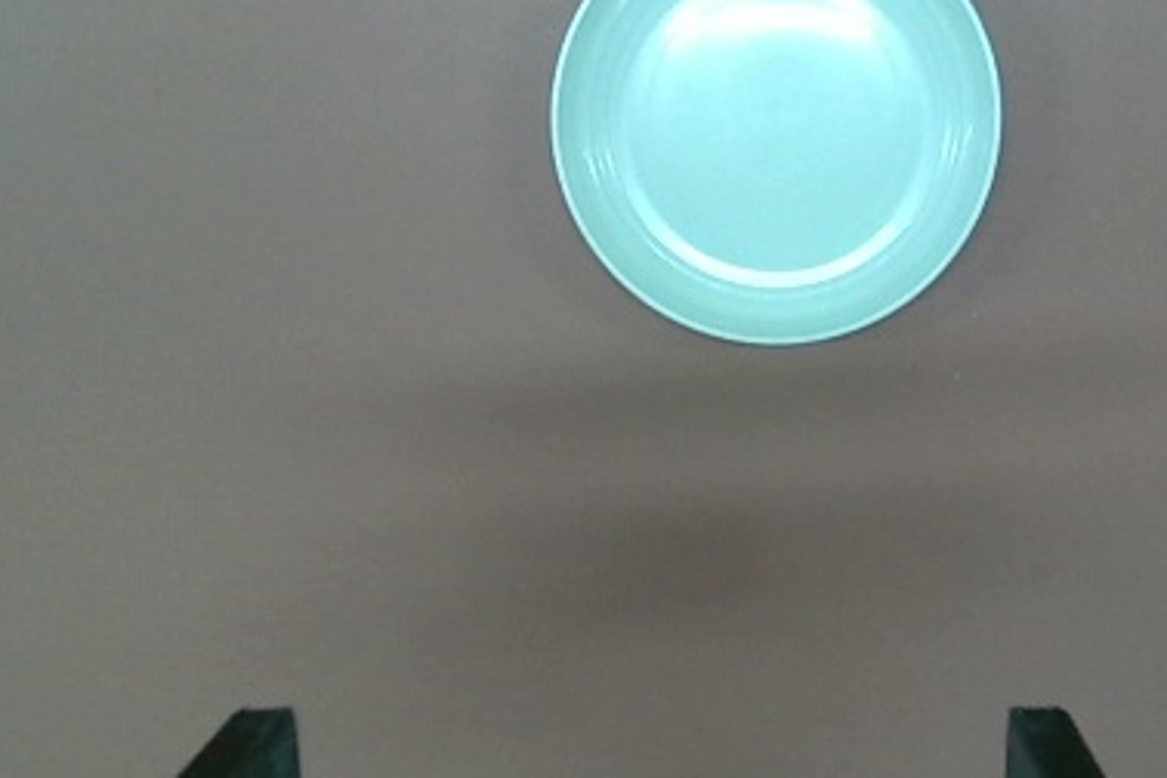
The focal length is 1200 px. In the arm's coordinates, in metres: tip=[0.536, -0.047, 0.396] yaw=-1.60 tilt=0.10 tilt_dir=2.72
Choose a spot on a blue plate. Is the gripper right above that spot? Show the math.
Blue plate: at (773, 97)
Where the gripper would land: (740, 266)
Error right in the image ≈ 0.017 m
Error up in the image ≈ 0.077 m
Image right, in the arm's axes = (cos(yaw), sin(yaw)) = (cos(-1.60), sin(-1.60)) = (-0.029, -1.000)
Image up, in the arm's axes = (-sin(yaw), cos(yaw)) = (1.000, -0.029)
Move = error right × image right + error up × image up = 0.017 × (-0.029, -1.000) + 0.077 × (1.000, -0.029) = (0.077, -0.019) m
New position = tip + move = (0.536, -0.047) + (0.077, -0.019) = (0.613, -0.066) m
Distance to move = √(0.077² + (-0.019)²) = 0.079 m
Lined up (within 0.02 m)? 0.079 ≥ 0.02, so no
